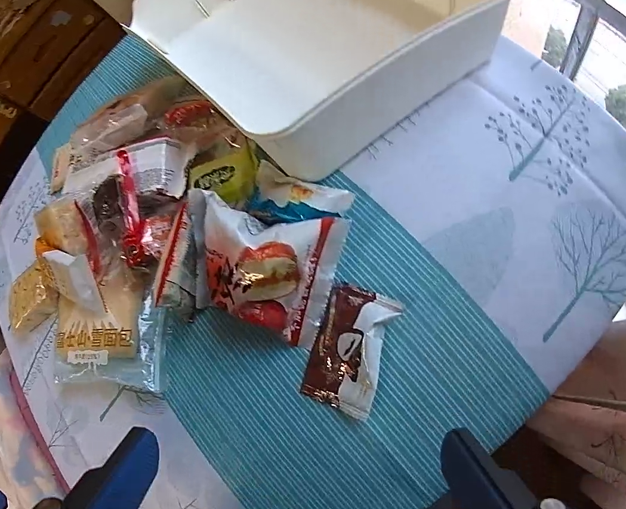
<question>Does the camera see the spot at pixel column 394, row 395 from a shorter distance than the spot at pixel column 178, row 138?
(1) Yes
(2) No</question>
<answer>1</answer>
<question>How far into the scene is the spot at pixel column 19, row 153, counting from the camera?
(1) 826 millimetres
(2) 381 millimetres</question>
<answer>1</answer>
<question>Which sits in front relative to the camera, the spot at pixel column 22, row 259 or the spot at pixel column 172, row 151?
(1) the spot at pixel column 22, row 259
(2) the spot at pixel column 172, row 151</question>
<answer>2</answer>
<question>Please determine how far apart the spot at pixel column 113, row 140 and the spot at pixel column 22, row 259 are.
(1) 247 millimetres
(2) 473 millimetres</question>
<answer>1</answer>
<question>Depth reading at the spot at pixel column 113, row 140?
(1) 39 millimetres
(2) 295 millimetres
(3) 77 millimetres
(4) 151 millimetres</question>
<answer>2</answer>
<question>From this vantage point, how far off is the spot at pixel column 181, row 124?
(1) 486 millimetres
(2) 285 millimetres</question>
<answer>2</answer>
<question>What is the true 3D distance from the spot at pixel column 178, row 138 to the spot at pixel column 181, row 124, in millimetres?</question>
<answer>14 millimetres</answer>
